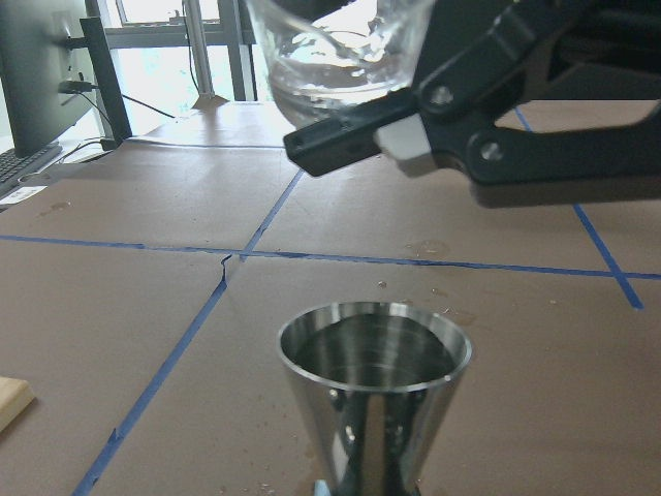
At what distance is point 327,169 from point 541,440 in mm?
260

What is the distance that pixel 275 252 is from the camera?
0.560 m

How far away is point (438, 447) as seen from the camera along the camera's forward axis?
0.319 metres

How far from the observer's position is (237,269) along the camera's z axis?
531 mm

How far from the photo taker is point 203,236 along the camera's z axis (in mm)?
605

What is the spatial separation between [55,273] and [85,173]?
35.7 centimetres

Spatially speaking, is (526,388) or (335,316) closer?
(335,316)

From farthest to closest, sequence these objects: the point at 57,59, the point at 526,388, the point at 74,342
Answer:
the point at 57,59, the point at 74,342, the point at 526,388

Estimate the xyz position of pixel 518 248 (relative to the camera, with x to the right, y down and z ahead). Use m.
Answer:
(0.212, -0.002, 0.542)

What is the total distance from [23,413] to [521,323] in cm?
41.0

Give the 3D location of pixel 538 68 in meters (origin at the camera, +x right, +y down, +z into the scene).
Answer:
(0.059, -0.052, 0.137)

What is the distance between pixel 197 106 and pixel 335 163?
46.08 inches

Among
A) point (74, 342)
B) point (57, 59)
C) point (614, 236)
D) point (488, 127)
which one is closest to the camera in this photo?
point (488, 127)

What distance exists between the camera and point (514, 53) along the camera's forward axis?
0.435 ft

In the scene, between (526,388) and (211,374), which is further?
(211,374)

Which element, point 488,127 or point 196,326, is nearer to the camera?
point 488,127

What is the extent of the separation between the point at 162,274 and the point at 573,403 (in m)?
0.413

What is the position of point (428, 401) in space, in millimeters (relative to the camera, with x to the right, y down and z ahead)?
(30, 46, 147)

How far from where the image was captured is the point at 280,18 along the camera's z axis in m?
0.165

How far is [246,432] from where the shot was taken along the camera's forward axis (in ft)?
1.103

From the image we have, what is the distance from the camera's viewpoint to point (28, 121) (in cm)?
81.3

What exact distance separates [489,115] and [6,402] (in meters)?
0.381

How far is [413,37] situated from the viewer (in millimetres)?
158
